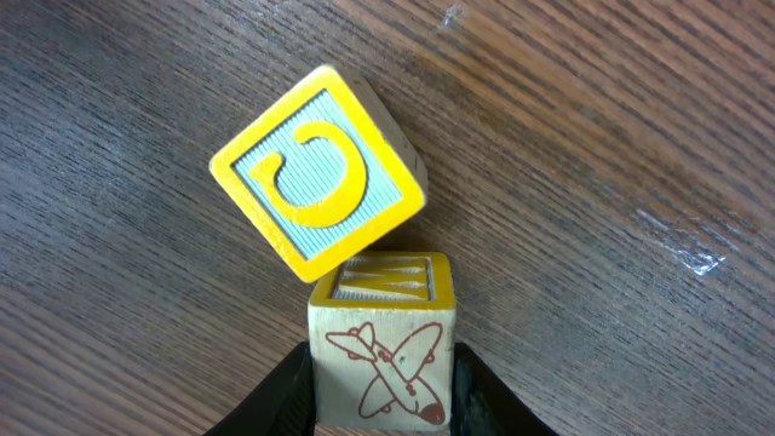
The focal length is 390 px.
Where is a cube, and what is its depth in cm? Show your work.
Location: (380, 314)
Endpoints: (310, 341), (452, 341)
Span in pixels = 452 - 310 = 142 px
Physical span: about 2.9 cm
Depth = focal length * physical span / span in pixels = 390 * 2.9 / 142 = 8.0 cm
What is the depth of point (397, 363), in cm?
8.0
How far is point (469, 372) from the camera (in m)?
0.08
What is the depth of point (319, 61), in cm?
9.2
